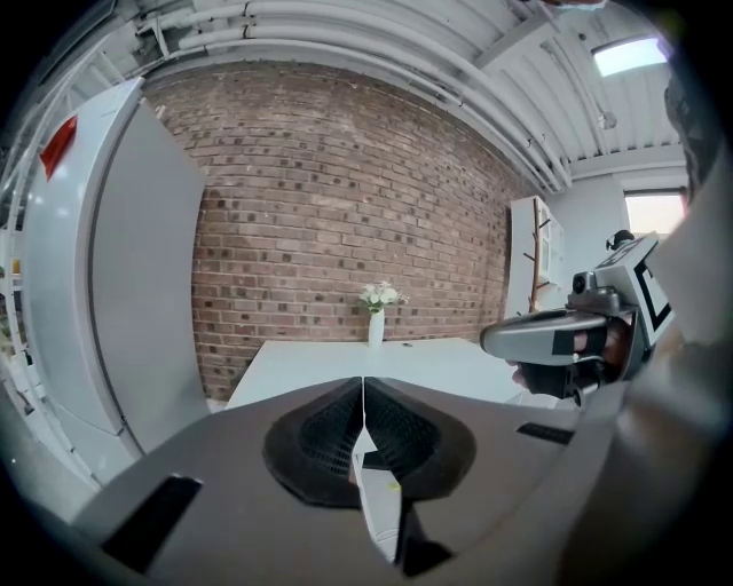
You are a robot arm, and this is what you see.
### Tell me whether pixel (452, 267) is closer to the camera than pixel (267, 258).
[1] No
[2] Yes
1

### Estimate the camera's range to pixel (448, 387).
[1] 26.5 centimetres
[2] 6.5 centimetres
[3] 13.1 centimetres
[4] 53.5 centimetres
4

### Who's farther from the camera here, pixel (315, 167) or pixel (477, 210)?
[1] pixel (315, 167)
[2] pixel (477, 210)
2

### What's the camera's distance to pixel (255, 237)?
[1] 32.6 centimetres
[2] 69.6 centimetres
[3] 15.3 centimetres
2

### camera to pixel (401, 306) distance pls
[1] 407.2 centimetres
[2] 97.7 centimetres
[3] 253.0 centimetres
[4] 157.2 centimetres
2

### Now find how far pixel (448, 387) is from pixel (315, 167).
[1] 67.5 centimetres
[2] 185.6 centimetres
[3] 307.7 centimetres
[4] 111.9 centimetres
4

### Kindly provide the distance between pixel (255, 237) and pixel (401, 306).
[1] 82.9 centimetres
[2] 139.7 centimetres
1

